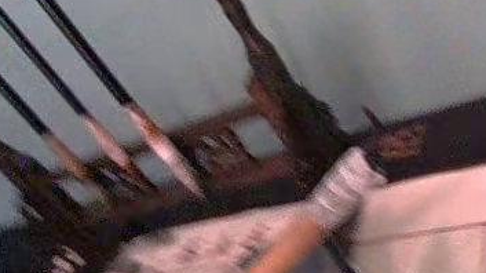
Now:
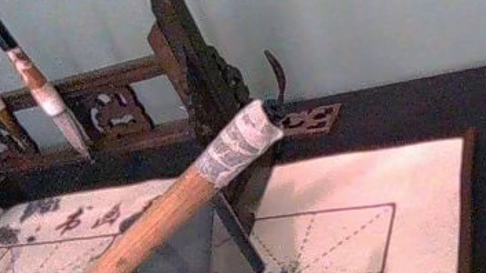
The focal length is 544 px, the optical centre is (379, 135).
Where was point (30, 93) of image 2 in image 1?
[149, 143]
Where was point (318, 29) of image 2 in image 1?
[398, 55]
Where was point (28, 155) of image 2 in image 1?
[148, 196]
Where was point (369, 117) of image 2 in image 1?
[455, 136]
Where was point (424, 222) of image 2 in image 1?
out of view
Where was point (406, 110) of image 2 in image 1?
out of view
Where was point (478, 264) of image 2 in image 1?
out of view
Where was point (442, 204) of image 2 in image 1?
out of view
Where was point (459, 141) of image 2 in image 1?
out of view
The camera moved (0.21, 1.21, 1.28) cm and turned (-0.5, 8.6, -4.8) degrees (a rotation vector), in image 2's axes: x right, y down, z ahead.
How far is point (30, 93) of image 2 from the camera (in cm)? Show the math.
Match in image 1: (149, 143)
Lens distortion: small
With the camera's turn undone = (149, 143) rotated by (0.5, -8.6, 4.8) degrees = (46, 114)
Shift in y = 114 - 93 = 21 px
Pixels from centre = 114 - 135 = -21 px
Depth = (focal length * move down - pixels from centre * move ahead) / shift = (544 * 1.21 - (-21) * 1.28) / 21 = (658.24 - (-26.88)) / 21 = 685.12 / 21 = 32.6 cm
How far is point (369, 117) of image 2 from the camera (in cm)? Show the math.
Match in image 1: (455, 136)
Lens distortion: small
With the camera's turn undone = (455, 136) rotated by (0.5, -8.6, 4.8) degrees = (373, 134)
Shift in y = 134 - 117 = 17 px
Pixels from centre = 134 - 135 = -1 px
Depth = (focal length * move down - pixels from centre * move ahead) / shift = (544 * 1.21 - (-1) * 1.28) / 17 = (658.24 - (-1.28)) / 17 = 659.52 / 17 = 38.8 cm
